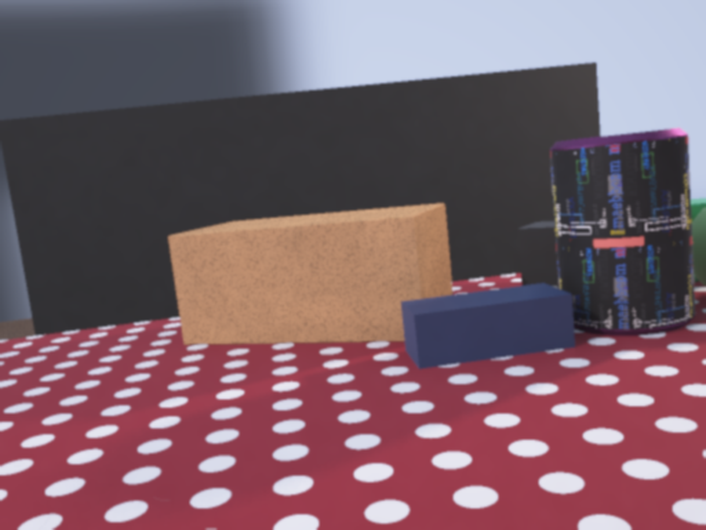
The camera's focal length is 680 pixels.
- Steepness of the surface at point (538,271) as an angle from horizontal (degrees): 90
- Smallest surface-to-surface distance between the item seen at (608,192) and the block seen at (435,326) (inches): 0.4
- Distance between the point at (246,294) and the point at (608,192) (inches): 9.1
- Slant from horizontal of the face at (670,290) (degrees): 90
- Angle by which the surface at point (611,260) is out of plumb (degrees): 0
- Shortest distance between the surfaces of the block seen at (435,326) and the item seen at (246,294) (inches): 0.6
